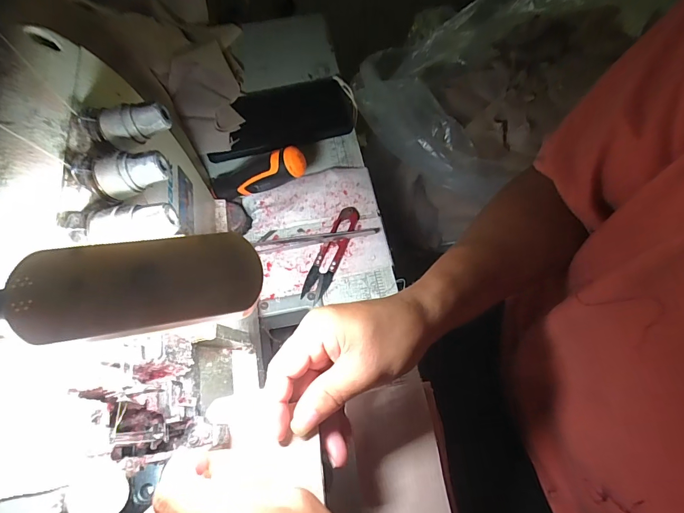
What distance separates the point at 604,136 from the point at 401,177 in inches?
13.65

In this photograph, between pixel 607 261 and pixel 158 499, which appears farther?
pixel 607 261

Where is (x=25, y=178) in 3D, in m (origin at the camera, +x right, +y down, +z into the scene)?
(-0.135, -0.033, 0.165)

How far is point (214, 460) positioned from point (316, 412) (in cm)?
6.1

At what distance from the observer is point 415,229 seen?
0.601 metres

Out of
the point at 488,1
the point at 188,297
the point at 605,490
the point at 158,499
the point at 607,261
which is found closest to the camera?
the point at 188,297

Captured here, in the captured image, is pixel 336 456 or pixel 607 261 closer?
pixel 336 456

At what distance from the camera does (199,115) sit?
1.400ft

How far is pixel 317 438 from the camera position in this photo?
227 millimetres

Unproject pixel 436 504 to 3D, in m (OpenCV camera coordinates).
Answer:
(0.069, 0.180, 0.281)

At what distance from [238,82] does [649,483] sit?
52.4 centimetres

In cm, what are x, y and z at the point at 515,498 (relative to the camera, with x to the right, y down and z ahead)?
(19.8, 27.6, 44.0)

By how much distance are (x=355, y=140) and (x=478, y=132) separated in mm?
156

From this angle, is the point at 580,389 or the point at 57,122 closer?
the point at 57,122

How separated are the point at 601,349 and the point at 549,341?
5.3 centimetres

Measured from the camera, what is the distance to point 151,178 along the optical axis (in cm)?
19.7

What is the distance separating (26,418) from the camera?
13.9 centimetres

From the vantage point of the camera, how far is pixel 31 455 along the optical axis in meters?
0.137

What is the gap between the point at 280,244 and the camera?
0.390m

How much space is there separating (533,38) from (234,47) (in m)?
0.366

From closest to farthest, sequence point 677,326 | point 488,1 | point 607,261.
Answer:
point 677,326 < point 607,261 < point 488,1

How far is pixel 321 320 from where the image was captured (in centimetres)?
22.6

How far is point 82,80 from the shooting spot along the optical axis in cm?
21.4
